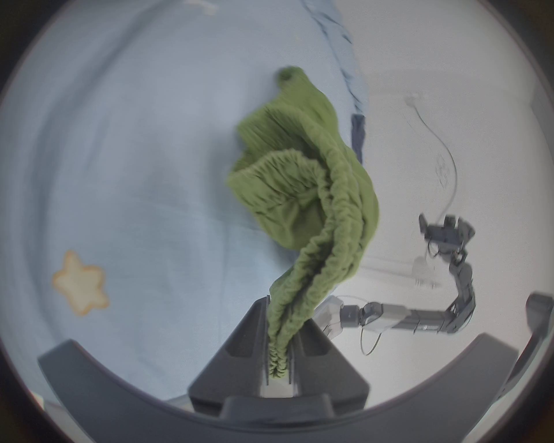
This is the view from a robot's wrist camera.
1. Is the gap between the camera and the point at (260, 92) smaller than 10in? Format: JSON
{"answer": true}
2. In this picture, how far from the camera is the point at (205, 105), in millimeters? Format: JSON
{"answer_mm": 89}
